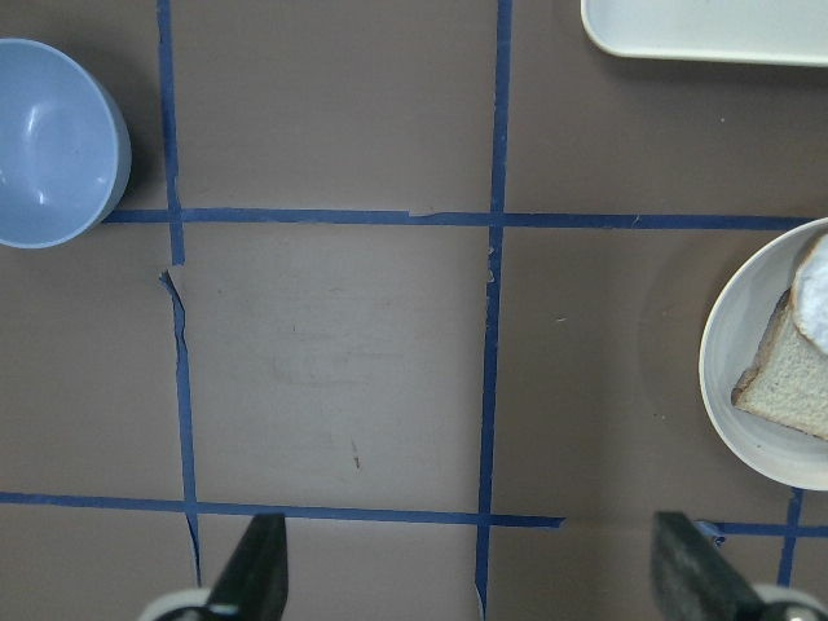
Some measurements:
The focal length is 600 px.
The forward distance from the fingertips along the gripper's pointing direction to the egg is 26.1 cm.
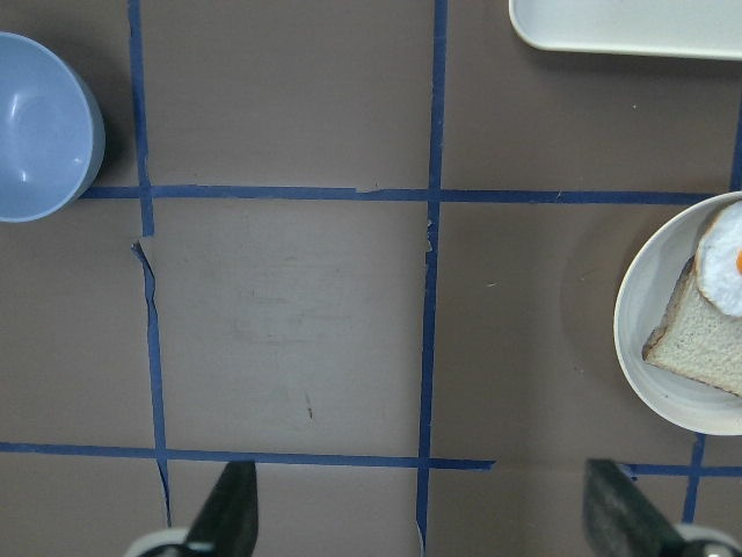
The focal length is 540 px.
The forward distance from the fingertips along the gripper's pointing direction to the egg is 26.4 cm.
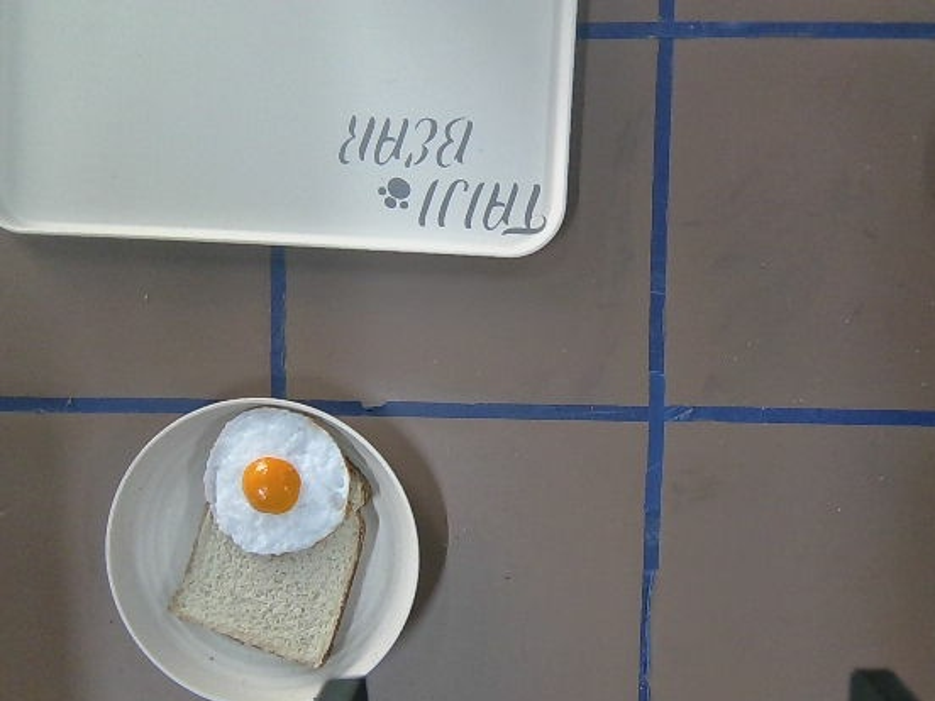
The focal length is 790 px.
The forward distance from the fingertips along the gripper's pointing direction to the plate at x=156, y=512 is 34.5 cm.
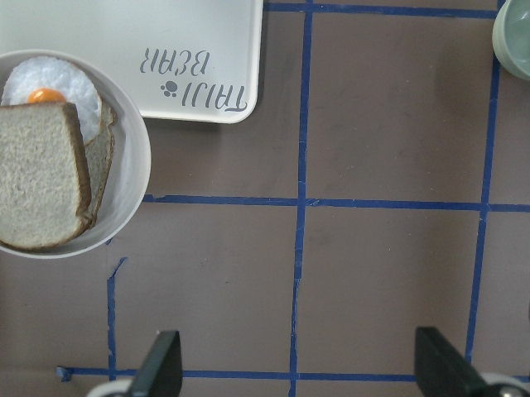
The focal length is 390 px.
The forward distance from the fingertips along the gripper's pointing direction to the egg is 19.3 cm.
